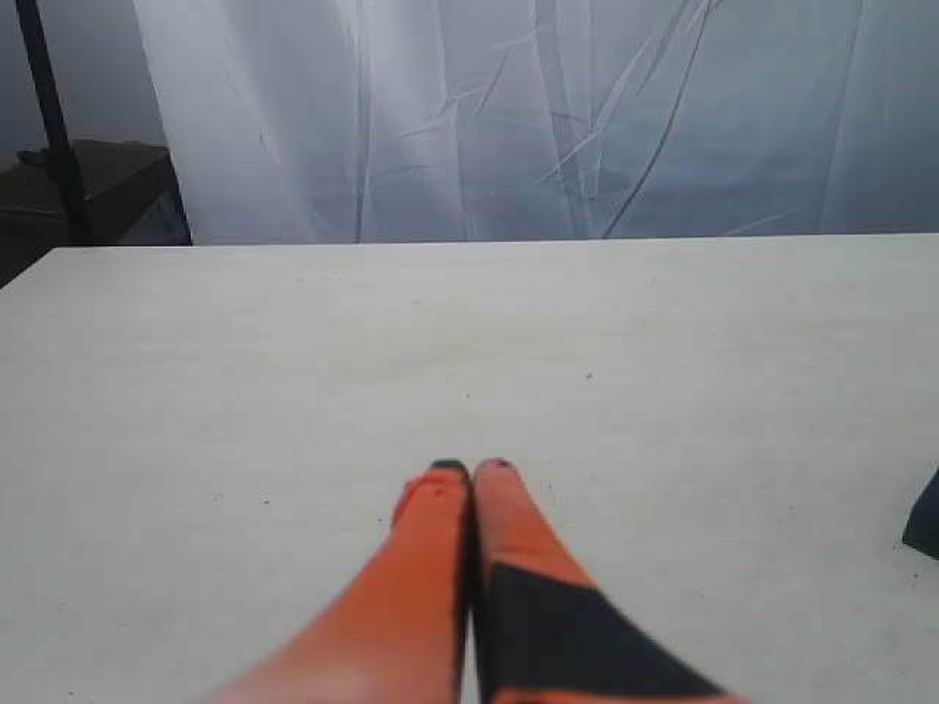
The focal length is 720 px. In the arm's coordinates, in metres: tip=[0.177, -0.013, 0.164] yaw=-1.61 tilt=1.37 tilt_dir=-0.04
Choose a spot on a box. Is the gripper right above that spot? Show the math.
Box: at (925, 514)
Where the gripper would land: below the picture
Error right in the picture ~ 0.215 m
Error up in the picture ~ 0.164 m
Picture right, in the arm's axes = (cos(yaw), sin(yaw)) = (cos(-1.61), sin(-1.61)) = (-0.039, -0.999)
Picture up, in the arm's axes = (-sin(yaw), cos(yaw)) = (0.999, -0.039)
Move = error right * picture right + error up * picture up = 0.215 * (-0.039, -0.999) + 0.164 * (0.999, -0.039) = (0.155, -0.221) m
New position = tip + move = (0.177, -0.013) + (0.155, -0.221) = (0.332, -0.234) m
Length of the move = sqrt(0.155**2 + (-0.221)**2) = 0.270 m
Lined up (within 0.02 m)? 0.270 >= 0.02, so no
